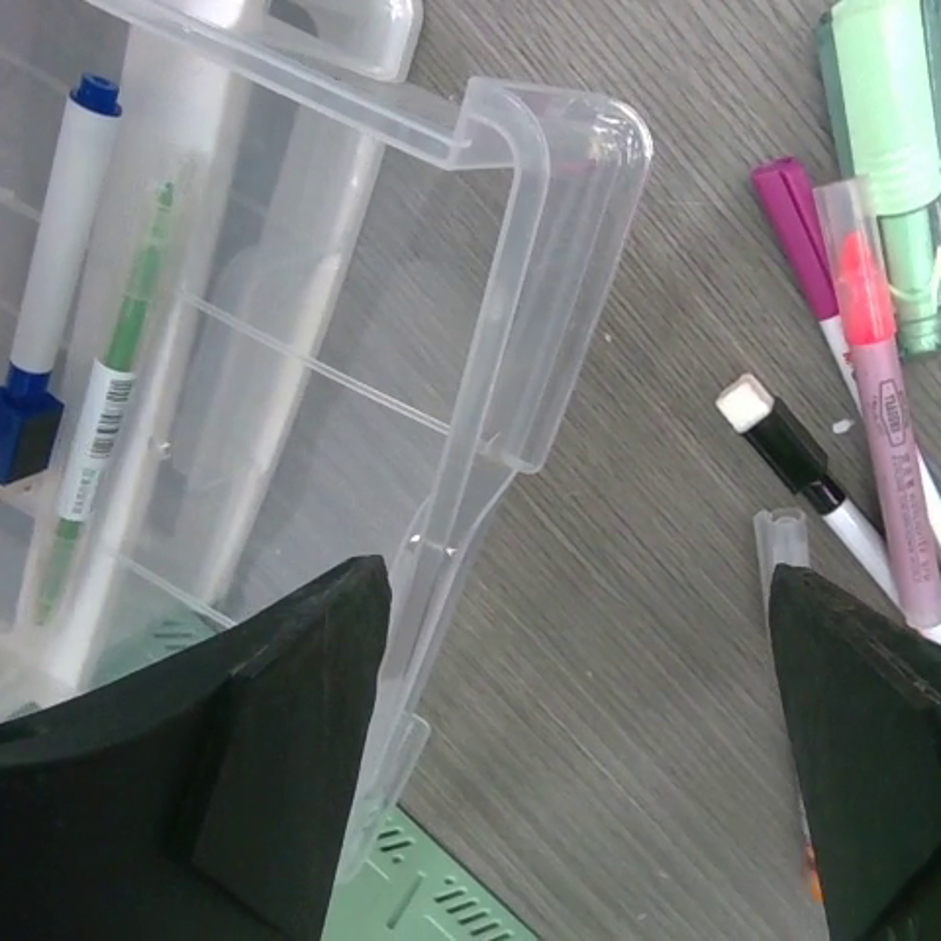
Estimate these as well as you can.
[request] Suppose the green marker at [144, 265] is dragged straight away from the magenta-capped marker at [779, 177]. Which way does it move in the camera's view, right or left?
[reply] Left.
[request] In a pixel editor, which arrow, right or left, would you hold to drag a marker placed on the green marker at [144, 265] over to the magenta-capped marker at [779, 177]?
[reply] Right.
